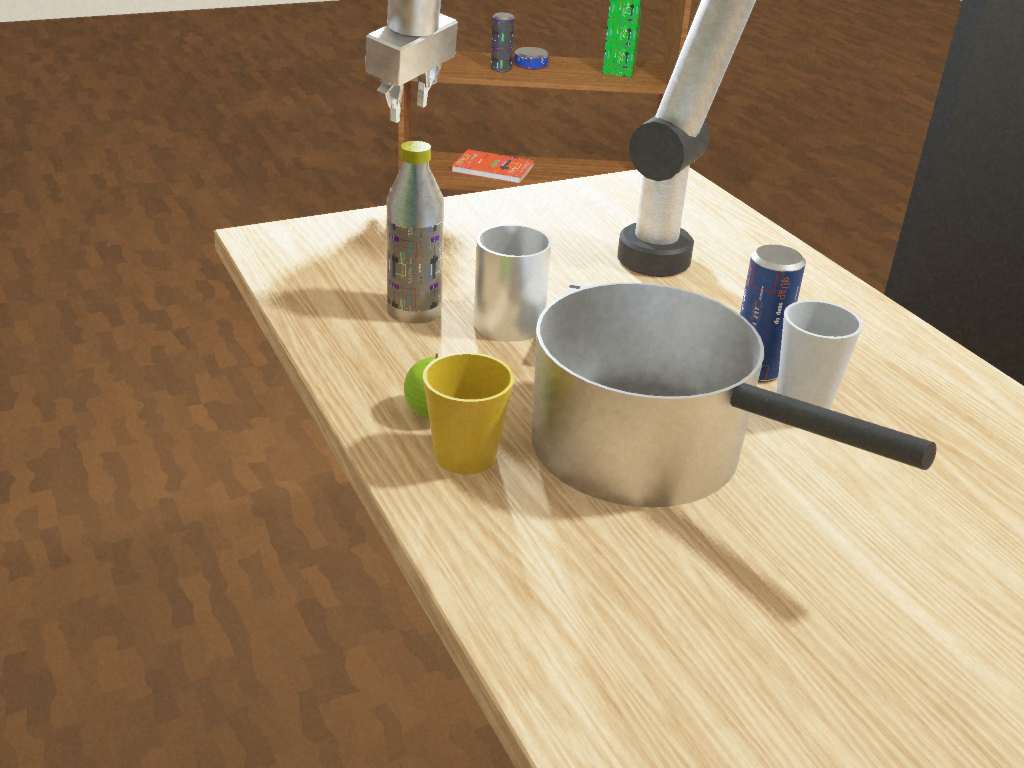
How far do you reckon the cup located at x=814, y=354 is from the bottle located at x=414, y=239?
~0.417 m

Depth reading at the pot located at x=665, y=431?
~0.920 m

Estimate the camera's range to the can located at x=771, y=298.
~1.091 m

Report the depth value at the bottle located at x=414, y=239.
~1.154 m

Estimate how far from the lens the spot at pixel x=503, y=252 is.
~1.213 m

